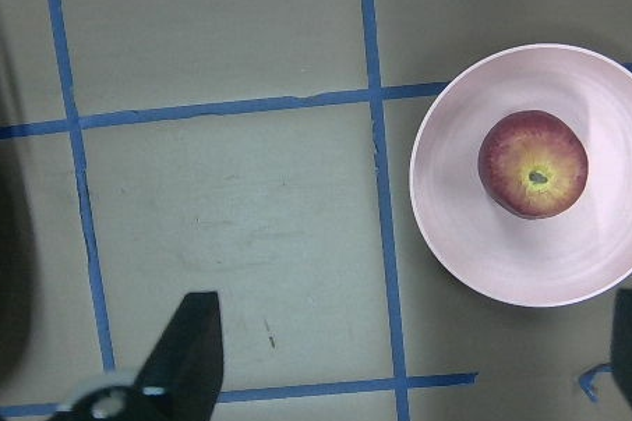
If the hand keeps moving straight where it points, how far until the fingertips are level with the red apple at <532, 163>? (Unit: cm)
About 28.1cm.

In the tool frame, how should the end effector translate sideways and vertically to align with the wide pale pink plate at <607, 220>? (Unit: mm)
167mm right and 88mm down.

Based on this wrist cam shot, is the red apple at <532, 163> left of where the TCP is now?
No.

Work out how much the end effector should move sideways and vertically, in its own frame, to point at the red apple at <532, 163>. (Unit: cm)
9.2cm right and 2.9cm down.

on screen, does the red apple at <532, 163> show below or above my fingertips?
Above.

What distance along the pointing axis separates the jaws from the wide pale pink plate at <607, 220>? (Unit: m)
About 0.342m.

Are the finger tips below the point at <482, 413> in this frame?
No.

